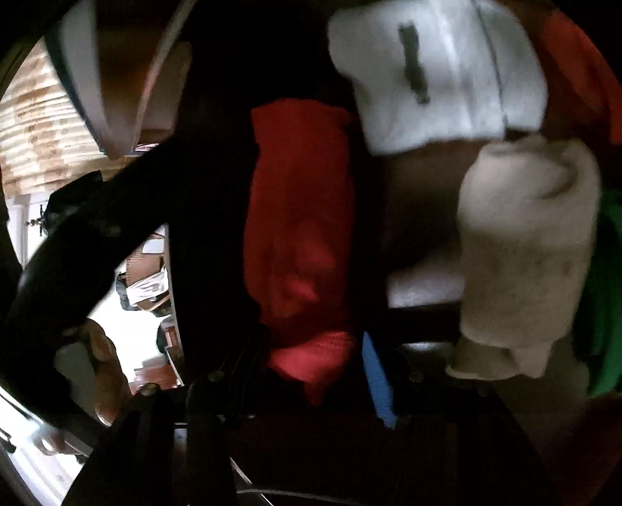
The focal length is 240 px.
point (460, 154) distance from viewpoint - 4in
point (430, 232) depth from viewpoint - 5in
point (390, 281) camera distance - 6in
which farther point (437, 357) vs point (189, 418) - Point (437, 357)
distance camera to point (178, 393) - 3in
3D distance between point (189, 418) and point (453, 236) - 5in
